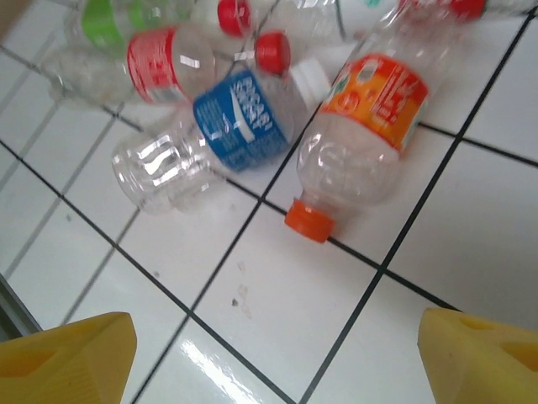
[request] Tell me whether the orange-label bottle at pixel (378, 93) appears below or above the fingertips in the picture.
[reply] Above.
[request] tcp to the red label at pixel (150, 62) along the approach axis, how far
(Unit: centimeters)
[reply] 21.2 centimetres.
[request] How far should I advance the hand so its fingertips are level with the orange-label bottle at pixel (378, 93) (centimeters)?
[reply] 12.5 centimetres.
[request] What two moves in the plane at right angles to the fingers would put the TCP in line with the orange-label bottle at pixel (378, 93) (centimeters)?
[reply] Right: 5.9 centimetres, then up: 4.6 centimetres.
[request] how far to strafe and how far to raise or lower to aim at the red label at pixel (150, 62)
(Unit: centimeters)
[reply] Left: 9.6 centimetres, then up: 5.7 centimetres.
